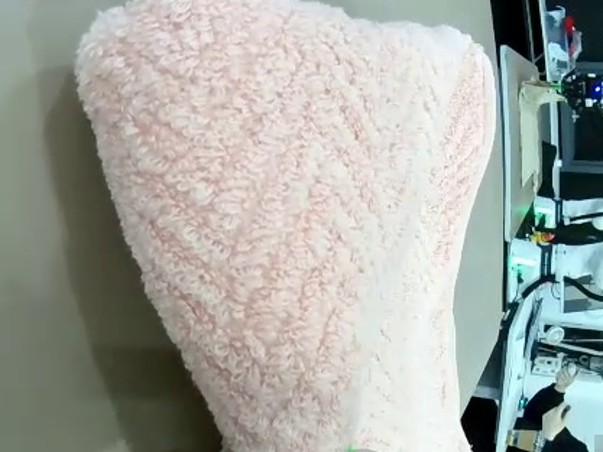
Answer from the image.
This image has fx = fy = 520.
Q: Which sits further from the lens, the towel at 300,215 or pixel 589,277?
A: Pixel 589,277
Q: Can you tell if pixel 80,422 is closer to the camera than pixel 104,116?
A: Nope
Q: I need to know which is nearer the camera, pixel 263,399 or pixel 535,5.
A: Pixel 263,399
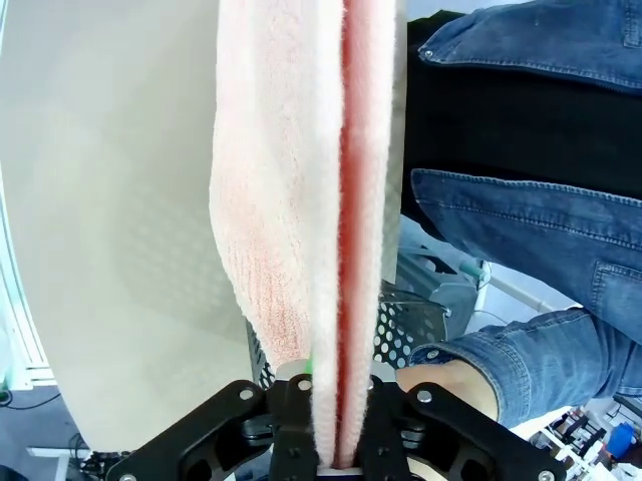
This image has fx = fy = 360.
Q: Which sits further from the lens, pixel 533,256 or pixel 444,268?
A: Pixel 444,268
Q: Can you tell if pixel 436,150 is closer to the camera than pixel 450,56?
A: Nope
Q: I need to know which is nearer the camera, pixel 48,368 or pixel 530,90.
A: Pixel 530,90
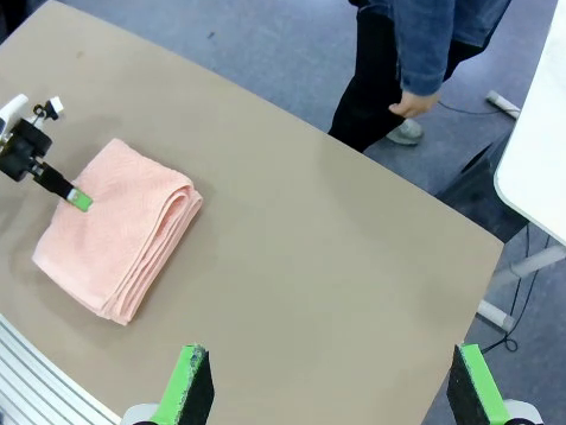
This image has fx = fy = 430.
Q: Which sits further from the lens, pixel 519,355 or pixel 70,340?
A: Pixel 519,355
Q: Can you tell if the towel at 118,229 is closer to the camera than pixel 169,151?
A: Yep
Q: I need to know which is nearer the camera, pixel 228,36 or pixel 230,204.
A: Pixel 230,204
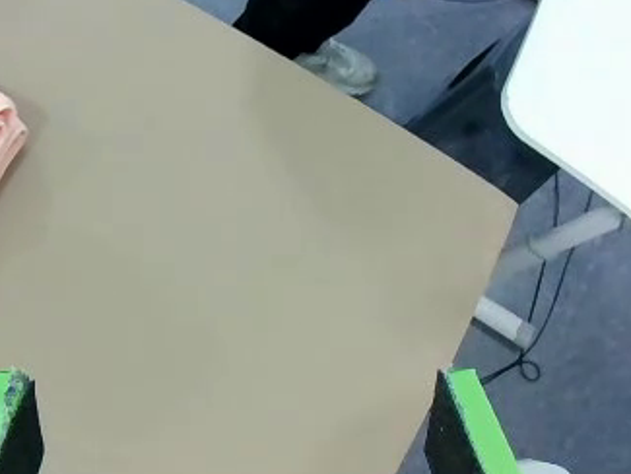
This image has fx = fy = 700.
Q: Which sits further from the lens, pixel 604,373 or pixel 150,199?
A: Pixel 604,373
Q: Can you tell if pixel 459,220 is closer to the camera than pixel 579,296?
A: Yep
